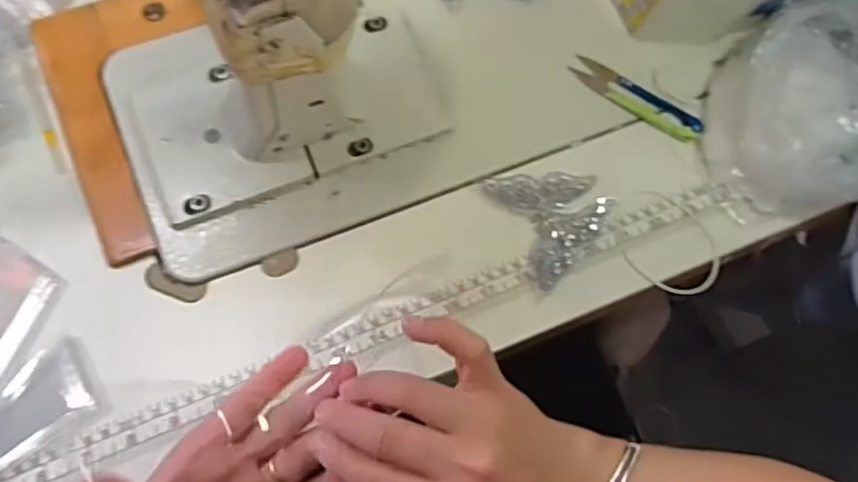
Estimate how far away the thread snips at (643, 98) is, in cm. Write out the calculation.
Endpoints: (568, 67), (698, 139)
Real size ≈ 10.9 cm
Apparent size = sqrt((698 - 568)^2 + (139 - 67)^2) = 149 px
Focal length ≈ 660 px
Distance from the camera = focal length * real size / apparent size = 660 * 10.9 / 149 = 48.3 cm
